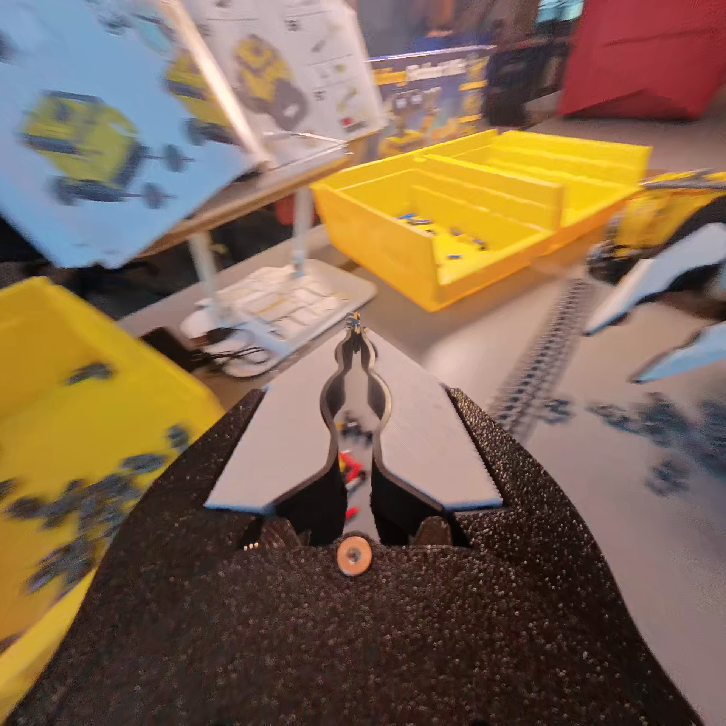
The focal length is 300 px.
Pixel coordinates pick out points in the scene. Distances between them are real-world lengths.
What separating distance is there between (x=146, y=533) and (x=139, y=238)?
212 millimetres

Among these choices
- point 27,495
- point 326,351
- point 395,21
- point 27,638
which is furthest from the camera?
point 395,21

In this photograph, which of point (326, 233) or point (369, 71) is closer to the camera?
point (369, 71)

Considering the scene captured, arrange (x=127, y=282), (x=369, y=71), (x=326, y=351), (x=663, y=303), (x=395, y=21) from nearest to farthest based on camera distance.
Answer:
(x=326, y=351), (x=369, y=71), (x=663, y=303), (x=395, y=21), (x=127, y=282)

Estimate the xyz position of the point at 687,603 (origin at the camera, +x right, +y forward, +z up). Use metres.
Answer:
(0.188, 0.176, -0.139)

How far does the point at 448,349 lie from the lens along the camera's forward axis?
0.337 meters

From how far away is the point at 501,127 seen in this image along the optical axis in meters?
0.802

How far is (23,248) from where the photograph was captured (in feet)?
4.291

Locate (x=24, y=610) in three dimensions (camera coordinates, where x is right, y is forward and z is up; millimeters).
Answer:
(-219, 197, -160)

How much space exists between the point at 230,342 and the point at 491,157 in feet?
2.119

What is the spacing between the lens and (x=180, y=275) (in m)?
1.967

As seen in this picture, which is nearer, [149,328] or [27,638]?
[27,638]

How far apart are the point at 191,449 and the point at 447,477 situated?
0.206 feet

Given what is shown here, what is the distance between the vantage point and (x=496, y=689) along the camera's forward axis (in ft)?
0.128

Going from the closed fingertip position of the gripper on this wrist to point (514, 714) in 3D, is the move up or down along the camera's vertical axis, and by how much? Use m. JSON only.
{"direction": "down", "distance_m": 0.057}

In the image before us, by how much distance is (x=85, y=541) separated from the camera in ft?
0.716

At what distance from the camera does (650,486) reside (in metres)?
0.222

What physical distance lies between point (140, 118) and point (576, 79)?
1.045m

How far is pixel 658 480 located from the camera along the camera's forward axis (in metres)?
0.224

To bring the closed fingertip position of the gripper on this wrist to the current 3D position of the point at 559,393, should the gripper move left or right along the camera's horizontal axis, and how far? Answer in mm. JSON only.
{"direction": "right", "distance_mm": 183}

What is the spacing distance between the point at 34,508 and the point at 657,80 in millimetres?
1255

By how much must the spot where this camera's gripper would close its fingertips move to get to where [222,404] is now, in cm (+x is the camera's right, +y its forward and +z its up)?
(-14.2, 15.5, -5.6)

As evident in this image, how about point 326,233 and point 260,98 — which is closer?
point 260,98

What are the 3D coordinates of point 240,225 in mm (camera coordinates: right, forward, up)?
(-941, 2344, 1058)

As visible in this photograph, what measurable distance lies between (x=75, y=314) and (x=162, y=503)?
0.341m

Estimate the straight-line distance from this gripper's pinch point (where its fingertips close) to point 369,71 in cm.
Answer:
35.4

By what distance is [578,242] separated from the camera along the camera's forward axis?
0.479m
